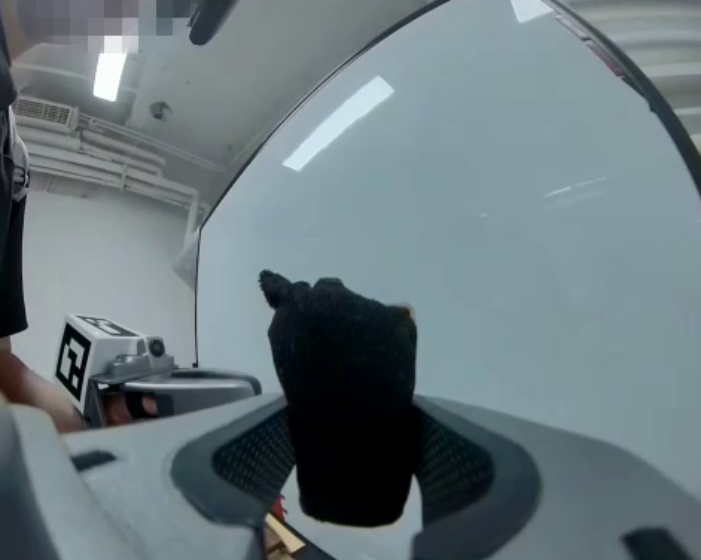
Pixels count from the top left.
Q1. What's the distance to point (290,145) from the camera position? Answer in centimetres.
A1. 43.9 centimetres.

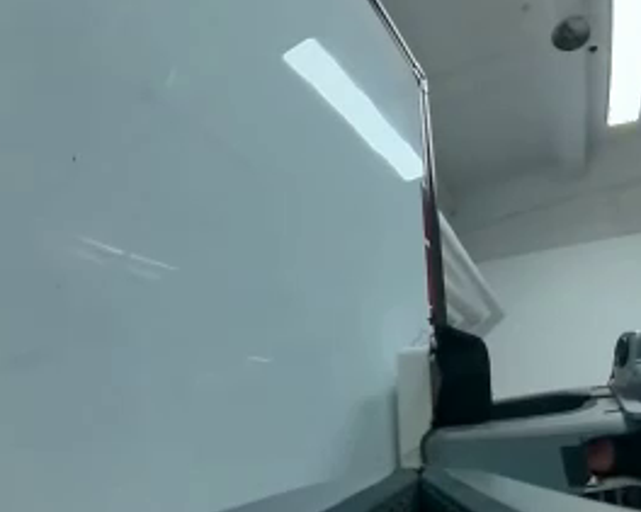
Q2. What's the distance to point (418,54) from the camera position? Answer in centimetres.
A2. 230.2 centimetres.

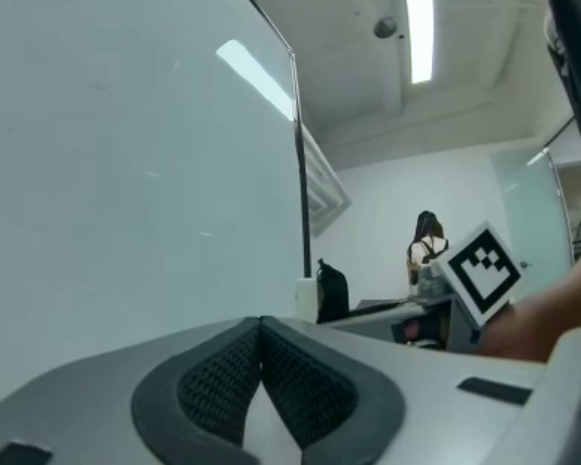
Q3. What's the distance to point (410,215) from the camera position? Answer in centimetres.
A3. 284.6 centimetres.

